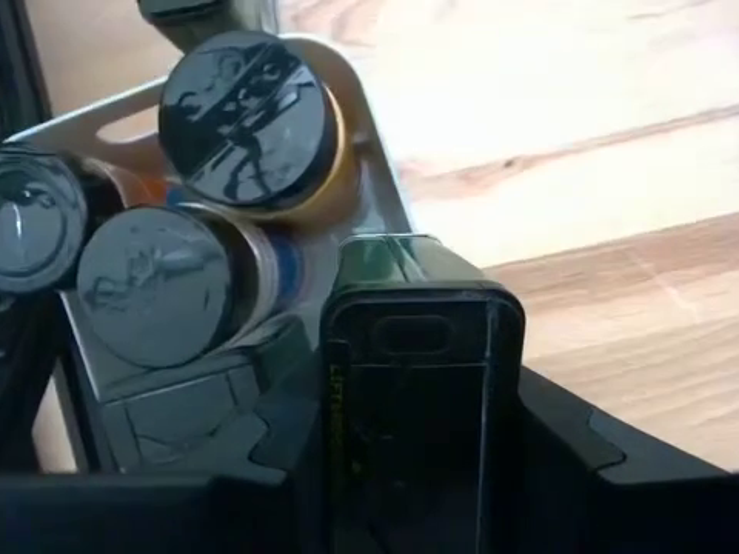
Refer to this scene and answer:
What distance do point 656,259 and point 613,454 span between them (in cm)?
20.3

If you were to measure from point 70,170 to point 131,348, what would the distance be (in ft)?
0.172

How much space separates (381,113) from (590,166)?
0.100m

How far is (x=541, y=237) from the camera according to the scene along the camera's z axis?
23.5 cm

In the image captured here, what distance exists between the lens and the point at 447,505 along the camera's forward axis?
3.11 inches

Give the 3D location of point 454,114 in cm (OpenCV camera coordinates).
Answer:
(4.0, -7.6, 23.4)

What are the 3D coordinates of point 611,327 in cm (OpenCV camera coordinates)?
(11.3, 2.3, 23.5)

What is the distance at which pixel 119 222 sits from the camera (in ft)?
0.426

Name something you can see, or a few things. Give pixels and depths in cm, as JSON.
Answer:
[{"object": "dark green tin", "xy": [424, 391], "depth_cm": 7.7}]

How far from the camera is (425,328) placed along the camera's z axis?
0.250ft

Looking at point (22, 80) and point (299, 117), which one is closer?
point (299, 117)

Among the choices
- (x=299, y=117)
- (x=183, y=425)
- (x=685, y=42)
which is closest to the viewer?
(x=299, y=117)

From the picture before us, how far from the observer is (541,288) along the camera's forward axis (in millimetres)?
236

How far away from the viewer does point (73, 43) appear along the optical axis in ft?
0.796

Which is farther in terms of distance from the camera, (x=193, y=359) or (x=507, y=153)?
(x=507, y=153)

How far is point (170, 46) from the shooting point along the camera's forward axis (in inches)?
9.43

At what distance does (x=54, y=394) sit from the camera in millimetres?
244

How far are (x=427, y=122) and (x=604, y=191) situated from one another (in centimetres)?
8.8
